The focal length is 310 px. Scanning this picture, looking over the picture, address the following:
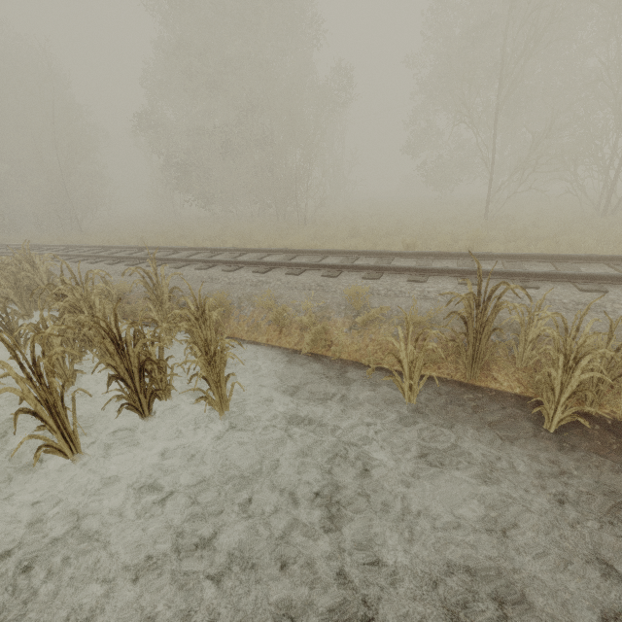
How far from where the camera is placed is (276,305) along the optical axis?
247 inches

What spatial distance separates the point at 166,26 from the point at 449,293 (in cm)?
2675

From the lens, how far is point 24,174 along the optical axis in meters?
28.4

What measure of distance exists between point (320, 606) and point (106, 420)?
151 inches

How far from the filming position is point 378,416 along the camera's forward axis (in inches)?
163

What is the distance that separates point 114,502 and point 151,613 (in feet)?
4.19

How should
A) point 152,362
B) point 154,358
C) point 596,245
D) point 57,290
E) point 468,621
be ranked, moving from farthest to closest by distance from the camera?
point 596,245, point 57,290, point 154,358, point 152,362, point 468,621

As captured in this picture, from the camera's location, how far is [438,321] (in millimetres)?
5324

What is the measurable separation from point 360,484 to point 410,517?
56 cm

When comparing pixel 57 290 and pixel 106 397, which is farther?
pixel 57 290

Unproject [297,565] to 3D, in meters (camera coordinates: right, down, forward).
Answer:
(-0.11, 2.17, 2.65)

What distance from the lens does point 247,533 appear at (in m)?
2.93

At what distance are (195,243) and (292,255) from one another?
255 inches

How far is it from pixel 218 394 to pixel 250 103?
19564 mm

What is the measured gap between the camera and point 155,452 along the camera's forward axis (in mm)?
3926

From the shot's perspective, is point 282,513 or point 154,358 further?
point 154,358

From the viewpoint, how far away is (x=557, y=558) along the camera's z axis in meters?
2.54

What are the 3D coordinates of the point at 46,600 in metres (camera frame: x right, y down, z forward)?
(-2.19, 2.39, 2.57)

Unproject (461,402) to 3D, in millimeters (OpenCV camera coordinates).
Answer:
(2033, 1244, 4211)

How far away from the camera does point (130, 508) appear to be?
3.25 meters

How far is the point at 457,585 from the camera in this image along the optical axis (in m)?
2.44

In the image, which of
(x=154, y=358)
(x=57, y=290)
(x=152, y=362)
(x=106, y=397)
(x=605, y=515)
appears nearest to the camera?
(x=605, y=515)

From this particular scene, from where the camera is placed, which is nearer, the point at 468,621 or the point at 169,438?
the point at 468,621
